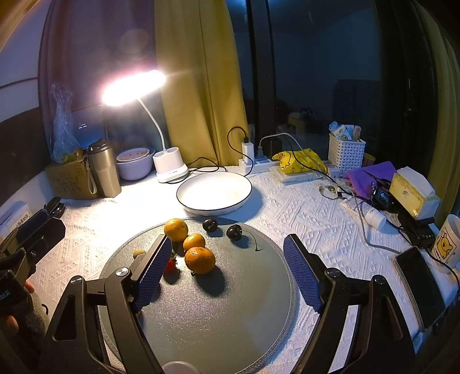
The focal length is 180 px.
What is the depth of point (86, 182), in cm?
40.3
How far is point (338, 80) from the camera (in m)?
0.509
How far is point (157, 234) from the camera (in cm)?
32.3
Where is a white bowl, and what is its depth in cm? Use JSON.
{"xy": [136, 169], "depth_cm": 50.6}
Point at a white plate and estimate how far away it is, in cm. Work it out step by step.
Pixel: (218, 192)
Edges: (177, 198), (251, 189)
Apparent span = √((251 − 177)² + (198 − 189)²) = 75 px
True span ≈ 17.4 cm
Distance = focal length × true span / apparent span = 180 × 17.4 / 75 = 41.8 cm
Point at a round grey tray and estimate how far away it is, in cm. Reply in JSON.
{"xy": [226, 320], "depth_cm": 17.6}
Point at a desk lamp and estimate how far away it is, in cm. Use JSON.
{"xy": [125, 90], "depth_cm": 32.7}
